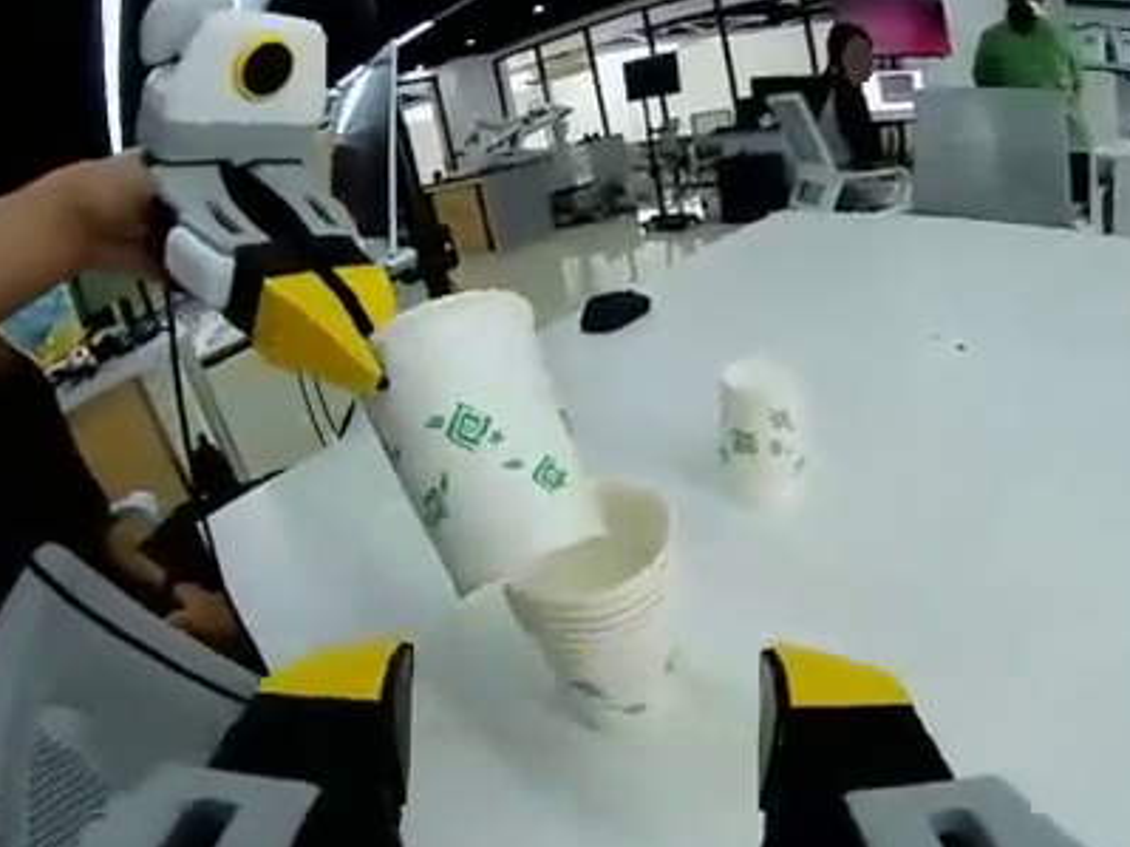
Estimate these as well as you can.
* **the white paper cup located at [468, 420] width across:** 5.5cm
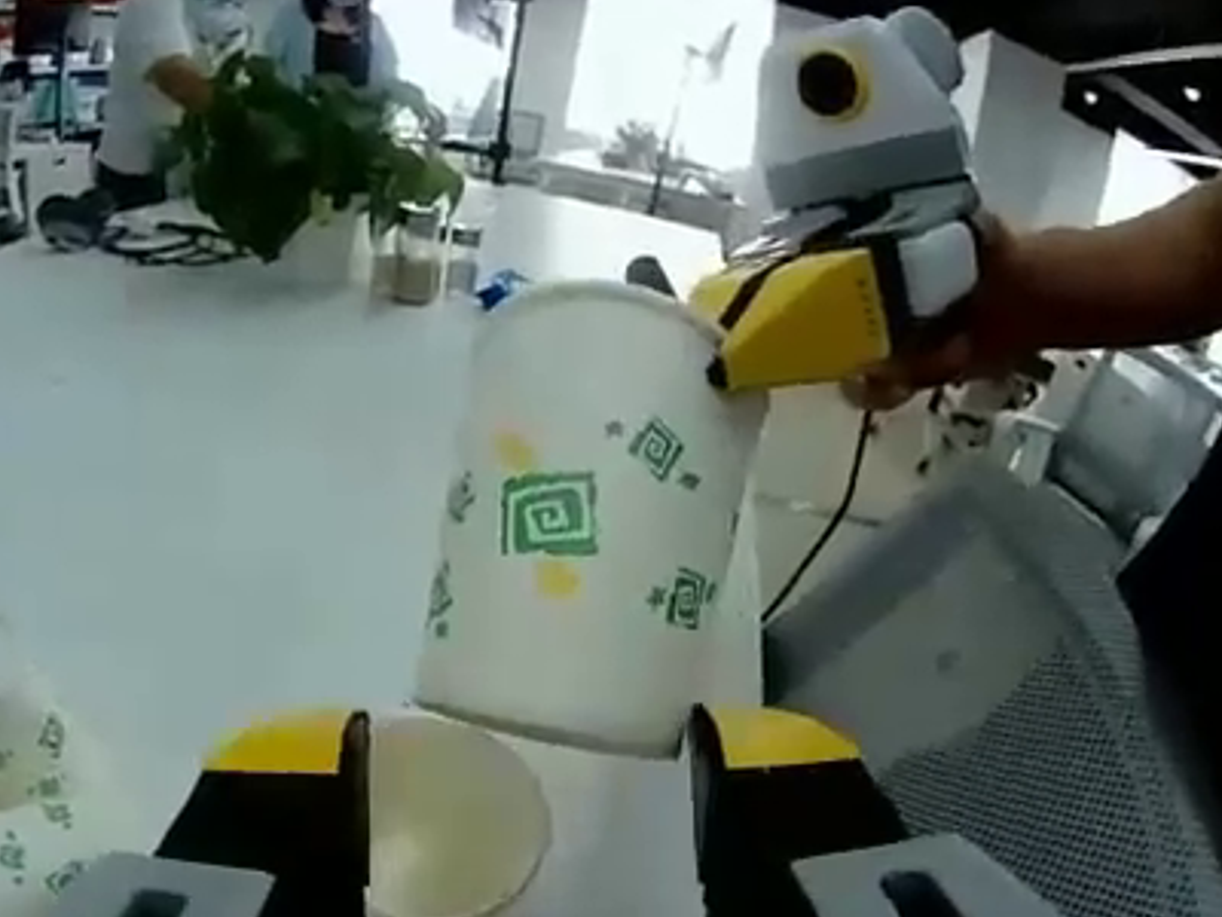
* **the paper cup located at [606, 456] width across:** 5.6cm
